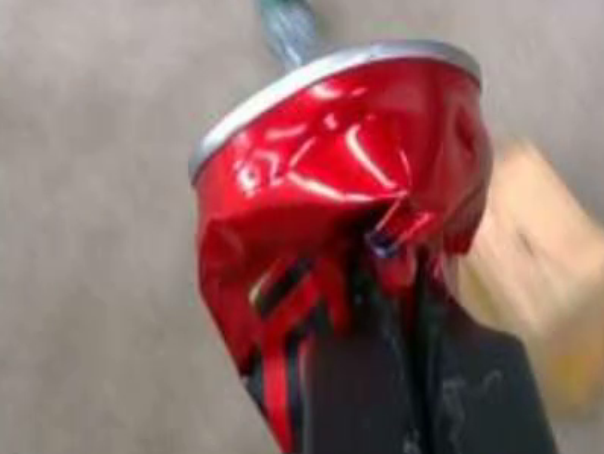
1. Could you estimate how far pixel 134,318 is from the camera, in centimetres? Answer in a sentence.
Along the camera's viewing axis, pixel 134,318 is 77.6 cm out.
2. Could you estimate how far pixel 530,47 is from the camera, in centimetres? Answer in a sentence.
Along the camera's viewing axis, pixel 530,47 is 78.3 cm out.
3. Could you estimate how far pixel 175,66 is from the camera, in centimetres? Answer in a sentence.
Along the camera's viewing axis, pixel 175,66 is 97.1 cm out.
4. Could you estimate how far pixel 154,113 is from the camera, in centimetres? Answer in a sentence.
Along the camera's viewing axis, pixel 154,113 is 94.0 cm out.
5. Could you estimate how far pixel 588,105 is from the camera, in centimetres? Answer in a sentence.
Along the camera's viewing axis, pixel 588,105 is 72.0 cm out.
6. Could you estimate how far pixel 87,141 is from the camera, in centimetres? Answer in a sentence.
Along the camera's viewing axis, pixel 87,141 is 95.7 cm out.
